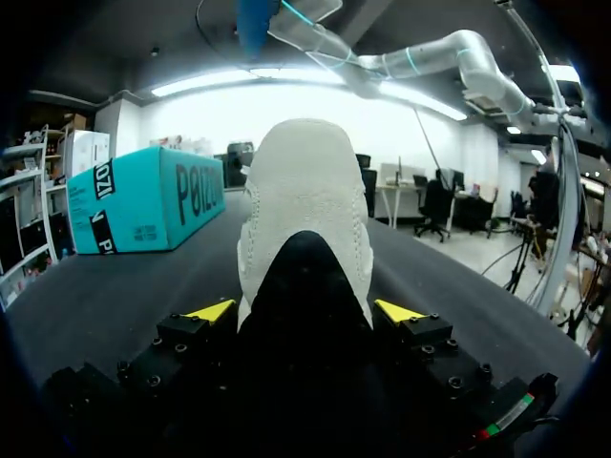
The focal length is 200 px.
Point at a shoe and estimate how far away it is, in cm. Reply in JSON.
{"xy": [304, 183], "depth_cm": 10.3}
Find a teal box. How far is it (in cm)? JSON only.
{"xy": [145, 199], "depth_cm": 22.3}
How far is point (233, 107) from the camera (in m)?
2.600
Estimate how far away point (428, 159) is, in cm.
334.4
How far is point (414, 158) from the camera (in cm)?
330.6
